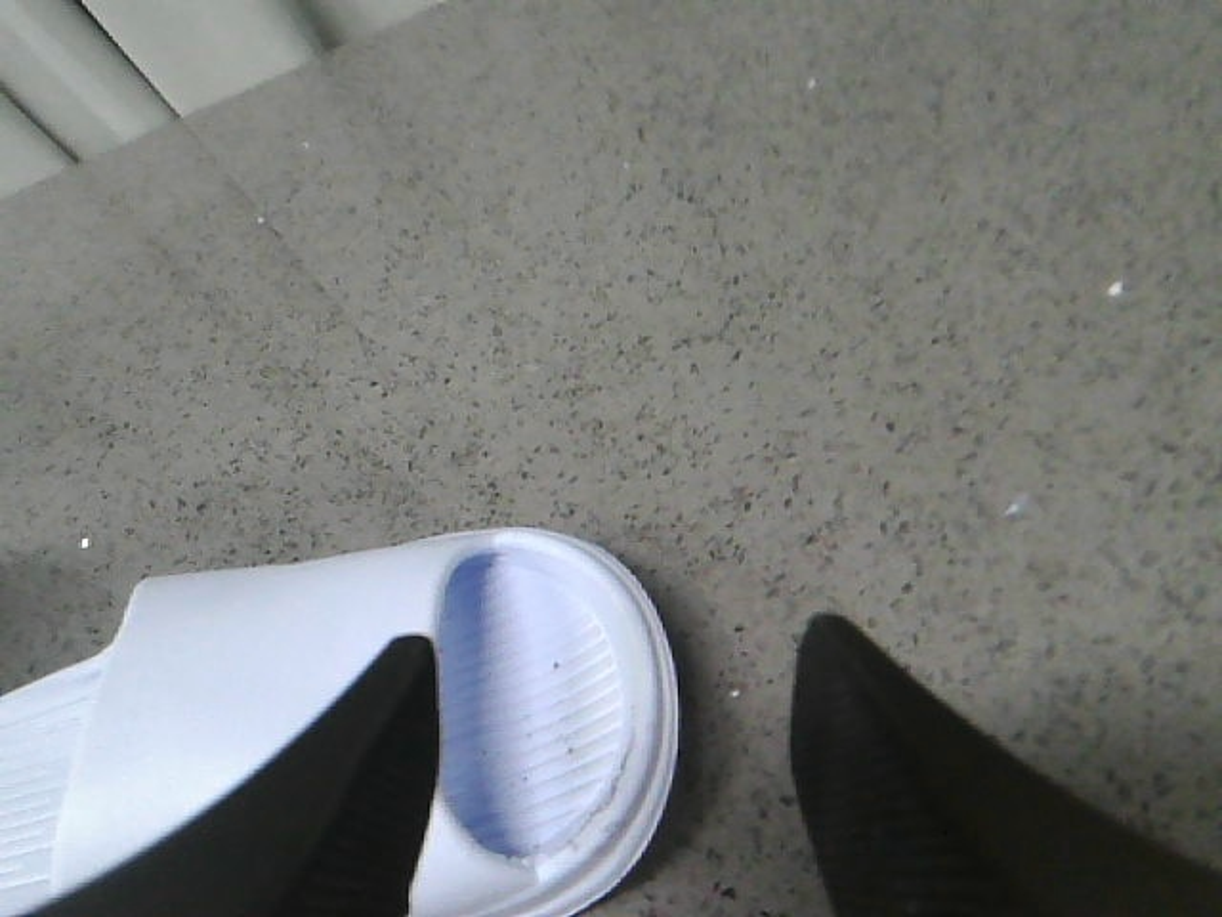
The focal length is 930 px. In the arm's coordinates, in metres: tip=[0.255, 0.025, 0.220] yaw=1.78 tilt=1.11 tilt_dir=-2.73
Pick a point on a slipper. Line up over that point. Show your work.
Slipper: at (260, 686)
Spot straight below the gripper: (815, 894)
Error right in the picture ≈ -0.103 m
Error up in the picture ≈ 0.042 m
Picture right, in the arm's axes = (cos(yaw), sin(yaw)) = (cos(1.78), sin(1.78)) = (-0.208, 0.978)
Picture up, in the arm's axes = (-sin(yaw), cos(yaw)) = (-0.978, -0.208)
Move = error right × picture right + error up × picture up = -0.103 × (-0.208, 0.978) + 0.042 × (-0.978, -0.208) = (-0.020, -0.109) m
Target = tip + move = (0.255, 0.025) + (-0.020, -0.109) = (0.235, -0.084) m
Length of the move = √((-0.020)² + (-0.109)²) = 0.111 m
Already lined up (within 0.02 m)? 0.111 ≥ 0.02, so no
